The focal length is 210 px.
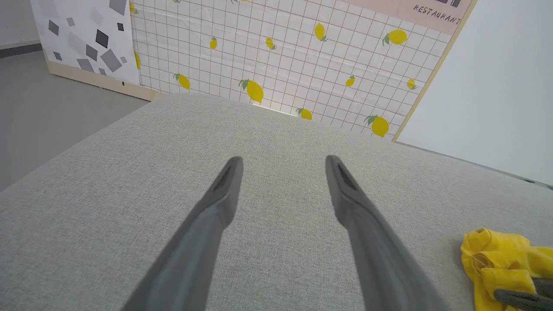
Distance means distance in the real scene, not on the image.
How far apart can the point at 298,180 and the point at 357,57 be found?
0.725m

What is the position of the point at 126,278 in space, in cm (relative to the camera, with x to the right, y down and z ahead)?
(-11.8, 10.2, 16.0)

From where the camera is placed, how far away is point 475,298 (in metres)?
0.190

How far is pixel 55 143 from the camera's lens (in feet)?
2.470

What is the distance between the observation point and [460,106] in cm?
98.1

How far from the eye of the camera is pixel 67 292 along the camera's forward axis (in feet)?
0.467

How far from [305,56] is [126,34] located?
779mm

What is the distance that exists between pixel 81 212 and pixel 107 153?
95mm

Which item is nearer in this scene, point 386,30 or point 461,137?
point 386,30

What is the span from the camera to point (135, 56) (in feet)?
3.095

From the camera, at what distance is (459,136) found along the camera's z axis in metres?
1.067

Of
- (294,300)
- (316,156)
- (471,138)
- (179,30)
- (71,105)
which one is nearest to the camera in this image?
(294,300)

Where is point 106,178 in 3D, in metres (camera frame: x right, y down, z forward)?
(-0.193, 0.034, 0.234)

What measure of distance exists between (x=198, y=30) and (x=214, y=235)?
3.178 feet

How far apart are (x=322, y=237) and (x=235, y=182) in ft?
0.535

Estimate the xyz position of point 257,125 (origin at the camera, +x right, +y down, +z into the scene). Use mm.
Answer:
(-35, -42, 386)

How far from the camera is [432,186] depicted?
1.089ft

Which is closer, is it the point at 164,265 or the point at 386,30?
the point at 164,265

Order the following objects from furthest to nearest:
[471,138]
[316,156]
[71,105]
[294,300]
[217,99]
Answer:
[471,138] > [71,105] > [217,99] > [316,156] > [294,300]

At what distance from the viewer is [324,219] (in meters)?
0.238

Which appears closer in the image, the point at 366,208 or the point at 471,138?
the point at 366,208

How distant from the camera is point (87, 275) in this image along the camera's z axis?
155 mm

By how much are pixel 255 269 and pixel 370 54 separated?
0.865m
